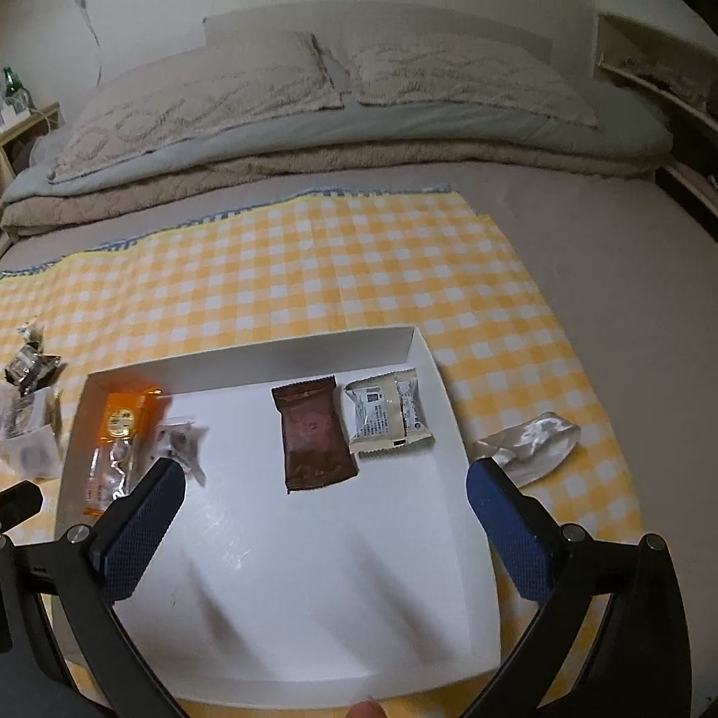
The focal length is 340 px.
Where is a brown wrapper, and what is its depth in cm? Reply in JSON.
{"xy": [317, 452], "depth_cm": 25.0}
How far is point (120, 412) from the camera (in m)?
0.264
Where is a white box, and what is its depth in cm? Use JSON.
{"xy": [338, 594], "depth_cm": 19.5}
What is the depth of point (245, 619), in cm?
18.5
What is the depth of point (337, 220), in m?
0.430
